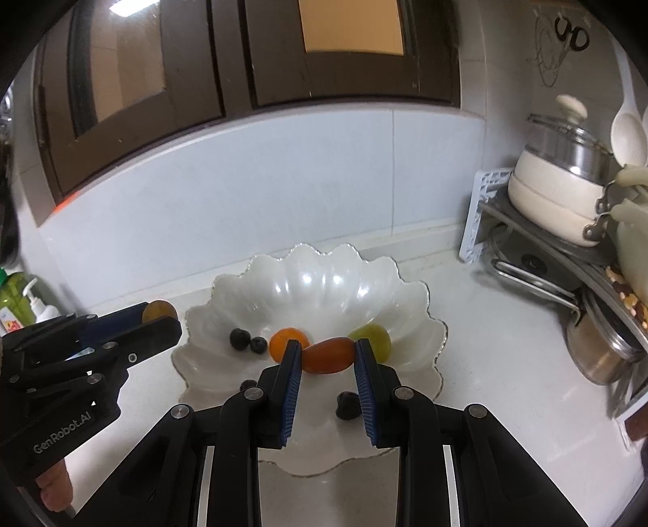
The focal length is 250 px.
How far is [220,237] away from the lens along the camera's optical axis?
318 millimetres

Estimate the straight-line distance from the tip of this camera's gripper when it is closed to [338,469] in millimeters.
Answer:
155

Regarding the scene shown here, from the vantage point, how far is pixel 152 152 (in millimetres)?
239

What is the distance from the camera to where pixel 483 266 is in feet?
1.272

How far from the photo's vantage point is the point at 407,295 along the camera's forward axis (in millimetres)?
278

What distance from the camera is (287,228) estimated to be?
1.120ft

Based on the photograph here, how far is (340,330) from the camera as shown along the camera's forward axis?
308mm

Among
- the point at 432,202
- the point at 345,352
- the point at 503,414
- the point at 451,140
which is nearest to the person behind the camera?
the point at 345,352

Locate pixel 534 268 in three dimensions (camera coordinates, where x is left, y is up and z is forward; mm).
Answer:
(-353, 18, 318)

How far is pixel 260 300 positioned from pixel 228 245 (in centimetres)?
9.0

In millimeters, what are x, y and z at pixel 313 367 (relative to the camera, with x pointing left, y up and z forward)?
(7, -43, 116)

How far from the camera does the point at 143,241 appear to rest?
28.3 cm

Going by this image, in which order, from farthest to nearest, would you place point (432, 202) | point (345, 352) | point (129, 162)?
point (432, 202) > point (129, 162) > point (345, 352)

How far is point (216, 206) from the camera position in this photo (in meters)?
0.291

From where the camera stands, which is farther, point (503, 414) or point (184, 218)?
point (184, 218)

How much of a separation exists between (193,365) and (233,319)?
9.0cm

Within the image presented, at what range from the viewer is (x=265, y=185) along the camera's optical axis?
294 mm

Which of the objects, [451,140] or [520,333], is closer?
[520,333]

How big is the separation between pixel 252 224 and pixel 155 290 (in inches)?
7.75

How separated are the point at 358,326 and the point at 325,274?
85 millimetres

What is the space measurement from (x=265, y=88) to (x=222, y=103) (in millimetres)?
64

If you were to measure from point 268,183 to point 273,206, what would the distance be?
0.110 ft

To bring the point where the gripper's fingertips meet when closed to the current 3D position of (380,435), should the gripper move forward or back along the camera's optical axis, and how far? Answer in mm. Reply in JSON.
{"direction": "back", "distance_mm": 64}

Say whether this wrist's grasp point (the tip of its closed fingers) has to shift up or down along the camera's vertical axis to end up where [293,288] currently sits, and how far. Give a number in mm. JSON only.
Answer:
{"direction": "up", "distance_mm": 24}

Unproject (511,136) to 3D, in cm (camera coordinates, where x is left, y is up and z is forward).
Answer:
(-34.5, 26.8, 31.6)

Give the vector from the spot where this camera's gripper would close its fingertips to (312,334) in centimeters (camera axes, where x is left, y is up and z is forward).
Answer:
(2.0, -3.3, 18.1)

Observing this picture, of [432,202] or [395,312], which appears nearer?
[395,312]
